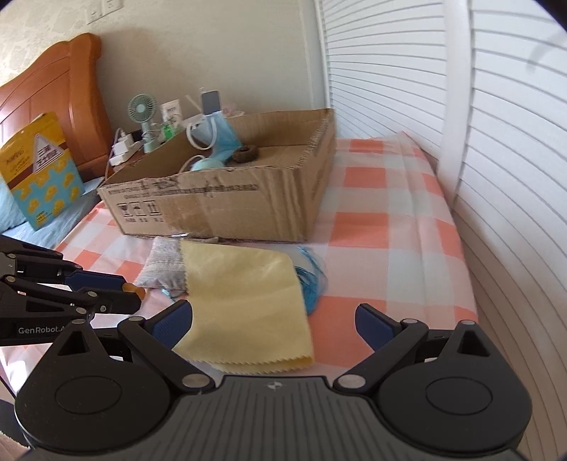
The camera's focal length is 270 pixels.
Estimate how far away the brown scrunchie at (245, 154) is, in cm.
41.0
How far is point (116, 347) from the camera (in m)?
0.08
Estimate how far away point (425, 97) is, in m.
0.34
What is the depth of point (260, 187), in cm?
20.8
